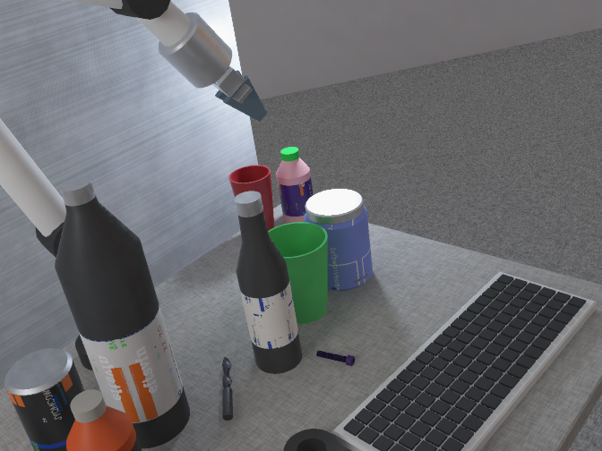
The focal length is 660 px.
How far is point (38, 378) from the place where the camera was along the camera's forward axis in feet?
2.29

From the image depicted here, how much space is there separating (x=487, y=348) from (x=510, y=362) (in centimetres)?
3.3

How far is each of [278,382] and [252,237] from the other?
191mm

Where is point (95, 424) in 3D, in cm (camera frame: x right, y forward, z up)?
(-19.0, 60.6, -18.4)

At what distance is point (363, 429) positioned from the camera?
2.317 ft

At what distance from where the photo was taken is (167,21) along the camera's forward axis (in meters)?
0.78

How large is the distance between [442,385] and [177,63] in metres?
0.49

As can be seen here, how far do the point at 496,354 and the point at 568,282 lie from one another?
7.78 inches

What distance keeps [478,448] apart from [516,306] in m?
0.23

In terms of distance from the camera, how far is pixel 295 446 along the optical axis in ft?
2.27

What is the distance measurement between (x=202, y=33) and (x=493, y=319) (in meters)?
0.50

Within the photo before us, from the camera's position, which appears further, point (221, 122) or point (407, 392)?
point (221, 122)

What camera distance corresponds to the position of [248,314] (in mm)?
787

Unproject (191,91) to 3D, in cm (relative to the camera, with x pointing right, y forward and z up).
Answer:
(-18.0, 108.3, 22.0)

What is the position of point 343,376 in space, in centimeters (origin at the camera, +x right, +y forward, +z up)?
(5.1, 80.0, -18.1)

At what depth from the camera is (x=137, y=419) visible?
0.72 metres

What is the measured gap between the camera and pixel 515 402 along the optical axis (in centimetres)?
71.9

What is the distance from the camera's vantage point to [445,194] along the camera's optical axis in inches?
101.72

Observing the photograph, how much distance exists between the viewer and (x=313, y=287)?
34.21 inches
